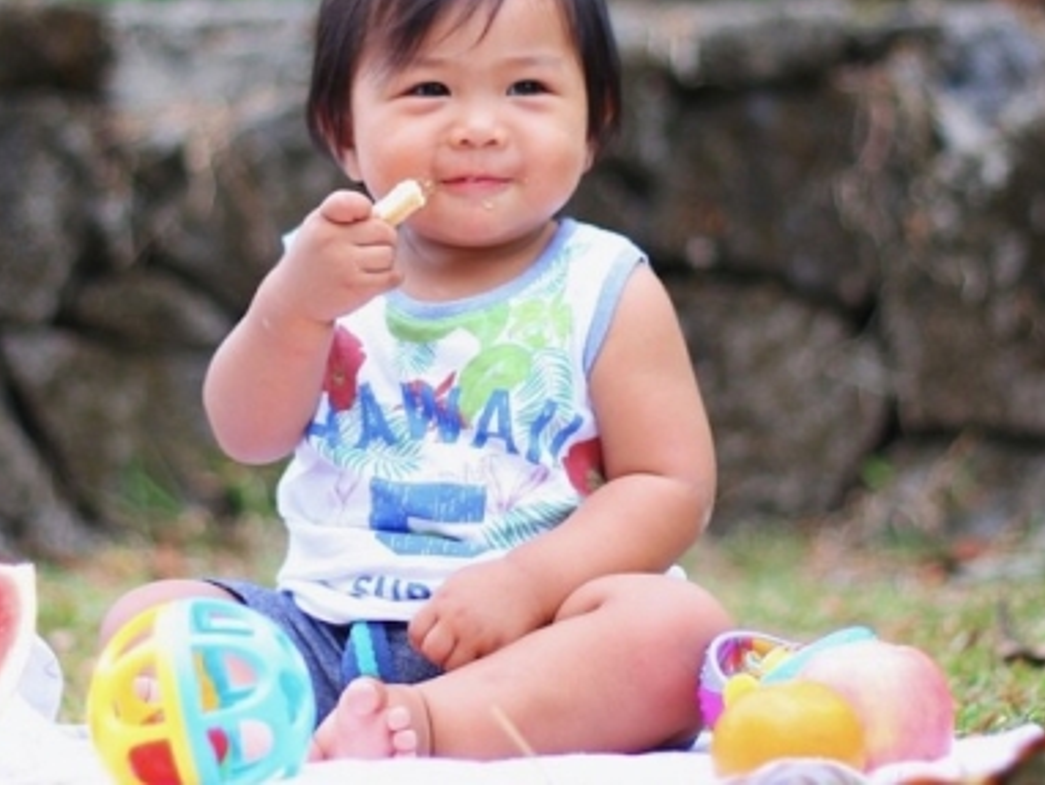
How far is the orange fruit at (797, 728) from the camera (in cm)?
117.7
